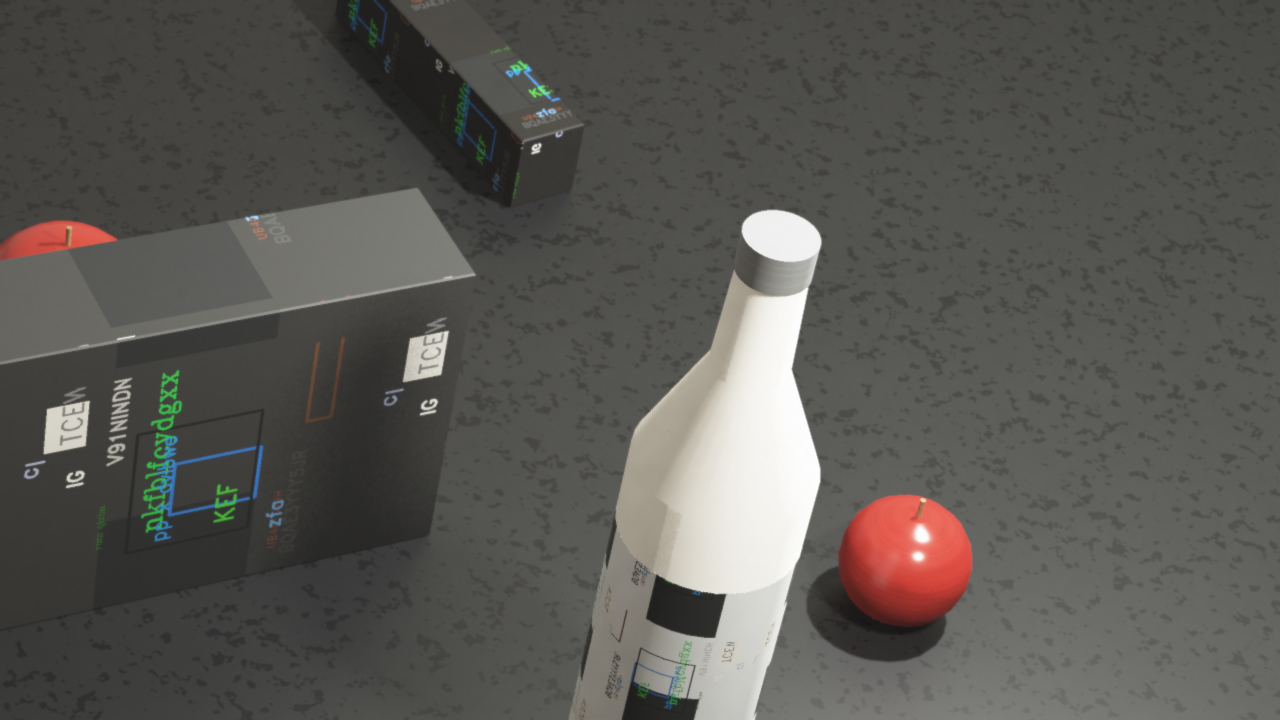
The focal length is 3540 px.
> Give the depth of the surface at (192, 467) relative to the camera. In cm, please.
151
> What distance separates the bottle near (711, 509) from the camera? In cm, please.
137
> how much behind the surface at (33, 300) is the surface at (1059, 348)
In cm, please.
34
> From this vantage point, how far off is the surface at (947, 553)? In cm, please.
158
